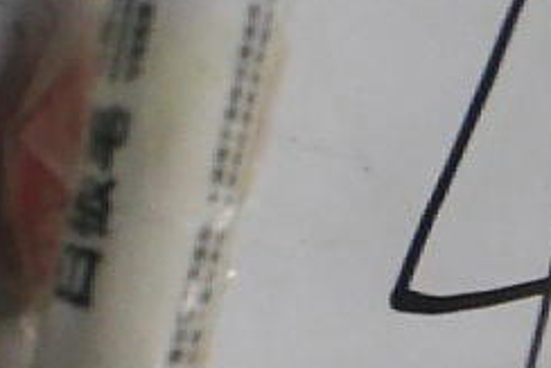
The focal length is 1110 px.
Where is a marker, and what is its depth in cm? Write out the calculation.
Position in the image: (188, 39)
Edges: (71, 202), (229, 231)
Size in pixels = √((229 - 71)² + (231 - 202)²) = 161 px
Real size ≈ 1.5 cm
Distance from the camera = focal length · real size / size in pixels = 1110 · 1.5 / 161 = 10.3 cm
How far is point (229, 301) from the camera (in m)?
0.14
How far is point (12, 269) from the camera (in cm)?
11.9
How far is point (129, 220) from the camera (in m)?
0.10
